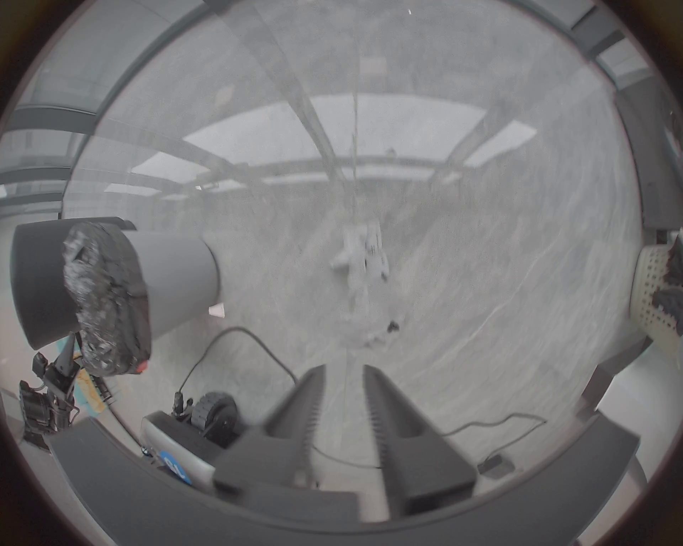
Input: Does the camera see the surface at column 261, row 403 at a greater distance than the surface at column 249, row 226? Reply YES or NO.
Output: YES.
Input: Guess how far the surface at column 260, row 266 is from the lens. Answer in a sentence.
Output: The camera is 33.2 centimetres from the surface at column 260, row 266.
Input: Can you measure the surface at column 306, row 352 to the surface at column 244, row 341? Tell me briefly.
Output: ~15.1 centimetres
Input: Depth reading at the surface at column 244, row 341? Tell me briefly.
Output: 37.2 centimetres or so.
